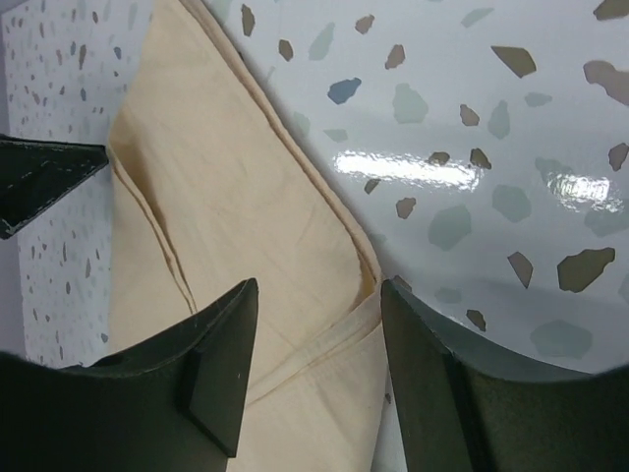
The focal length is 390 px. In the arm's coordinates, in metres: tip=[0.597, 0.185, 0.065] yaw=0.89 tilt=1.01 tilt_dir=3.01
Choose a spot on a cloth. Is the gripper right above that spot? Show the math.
Cloth: pixel (223, 204)
Where the gripper would land: (381, 274)
Error right in the image ≈ -0.119 m
Error up in the image ≈ 0.035 m
Image right, in the arm's axes = (cos(yaw), sin(yaw)) = (cos(0.89), sin(0.89)) = (0.629, 0.777)
Image up, in the arm's axes = (-sin(yaw), cos(yaw)) = (-0.777, 0.629)
Move = error right × image right + error up × image up = -0.119 × (0.629, 0.777) + 0.035 × (-0.777, 0.629) = (-0.102, -0.070) m
Goal = tip + move = (0.597, 0.185) + (-0.102, -0.070) = (0.495, 0.115) m
Length of the move = √((-0.102)² + (-0.070)²) = 0.124 m
Lined up (within 0.02 m)? 0.124 ≥ 0.02, so no
